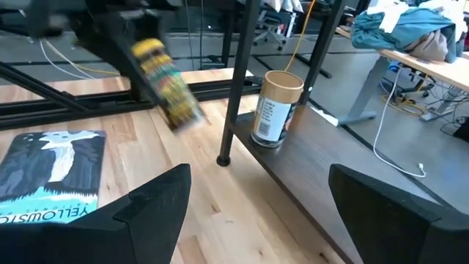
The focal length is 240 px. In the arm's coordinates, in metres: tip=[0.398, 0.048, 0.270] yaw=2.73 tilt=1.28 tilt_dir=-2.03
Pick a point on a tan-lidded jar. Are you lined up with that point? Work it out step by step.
Tan-lidded jar: pixel (282, 85)
Where the gripper would land if lowered vertically: below the image
Offset right in the image: about 0.063 m
Offset up in the image: about 0.247 m
Image right, in the arm's axes = (cos(yaw), sin(yaw)) = (cos(2.73), sin(2.73)) = (-0.916, 0.400)
Image up, in the arm's axes = (-sin(yaw), cos(yaw)) = (-0.400, -0.916)
Move = offset right * image right + offset up * image up = 0.063 * (-0.916, 0.400) + 0.247 * (-0.400, -0.916) = (-0.157, -0.201) m
Target = tip + move = (0.398, 0.048) + (-0.157, -0.201) = (0.241, -0.153) m
Length of the move = sqrt((-0.157)^2 + (-0.201)^2) = 0.255 m
Lined up (within 0.02 m)? 0.255 >= 0.02, so no
